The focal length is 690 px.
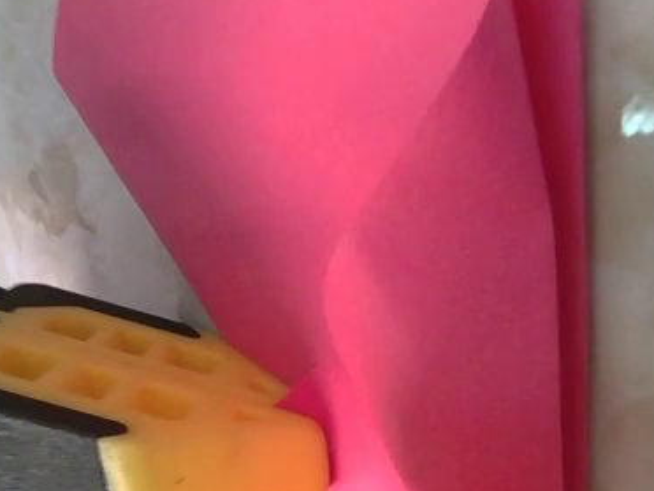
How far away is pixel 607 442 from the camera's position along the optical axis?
7.9 cm

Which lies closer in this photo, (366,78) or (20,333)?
(366,78)

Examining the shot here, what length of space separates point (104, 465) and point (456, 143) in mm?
60

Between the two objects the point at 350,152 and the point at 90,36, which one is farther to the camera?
the point at 90,36

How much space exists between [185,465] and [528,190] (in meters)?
0.058

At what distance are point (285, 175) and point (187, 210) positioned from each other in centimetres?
3.4

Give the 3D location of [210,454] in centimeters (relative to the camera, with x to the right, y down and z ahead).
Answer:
(-1.7, 3.0, 9.7)

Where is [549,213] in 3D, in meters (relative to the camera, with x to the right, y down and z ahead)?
(0.025, -0.003, 0.077)

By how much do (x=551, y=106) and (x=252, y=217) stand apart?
0.197 feet

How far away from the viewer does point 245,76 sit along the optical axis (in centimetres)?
11.3

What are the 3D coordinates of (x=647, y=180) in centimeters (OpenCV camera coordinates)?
(3.2, -0.6, 7.0)

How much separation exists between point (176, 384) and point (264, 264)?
26 mm

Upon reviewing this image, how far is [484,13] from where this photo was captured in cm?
7.8

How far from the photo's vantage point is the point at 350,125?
98 mm

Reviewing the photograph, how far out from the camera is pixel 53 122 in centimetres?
18.2

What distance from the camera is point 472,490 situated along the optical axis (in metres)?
0.091

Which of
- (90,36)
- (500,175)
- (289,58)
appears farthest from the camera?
(90,36)

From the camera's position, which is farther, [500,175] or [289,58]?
[289,58]

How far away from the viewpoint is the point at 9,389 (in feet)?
0.319

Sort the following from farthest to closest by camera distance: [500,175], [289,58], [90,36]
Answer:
1. [90,36]
2. [289,58]
3. [500,175]

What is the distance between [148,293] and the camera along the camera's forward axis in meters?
0.162

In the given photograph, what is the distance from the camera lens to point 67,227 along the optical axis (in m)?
0.192
